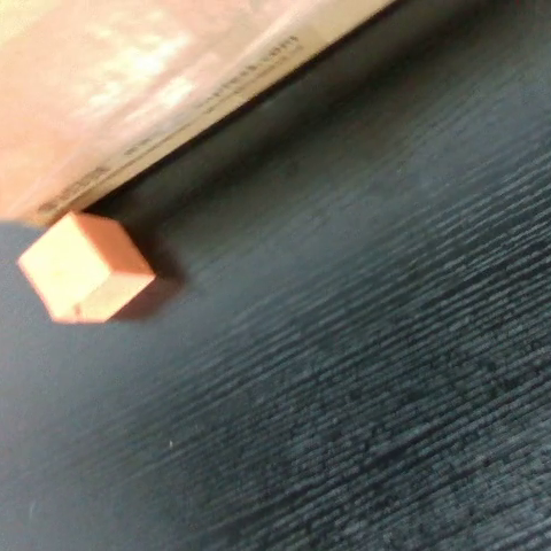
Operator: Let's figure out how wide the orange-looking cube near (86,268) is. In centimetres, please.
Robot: 5.0 centimetres.
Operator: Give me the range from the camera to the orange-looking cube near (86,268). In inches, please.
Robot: 12.1 inches.
